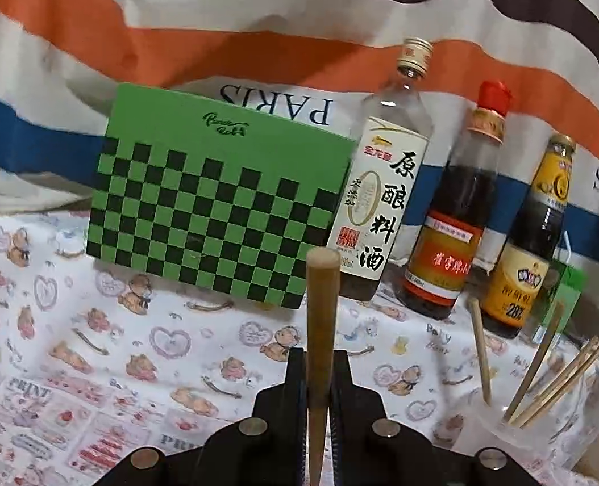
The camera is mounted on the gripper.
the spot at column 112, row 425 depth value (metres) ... 0.244
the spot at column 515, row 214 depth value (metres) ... 0.341
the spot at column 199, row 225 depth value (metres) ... 0.237
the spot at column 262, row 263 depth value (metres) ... 0.249
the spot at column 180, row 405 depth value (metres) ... 0.299
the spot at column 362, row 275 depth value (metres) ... 0.316
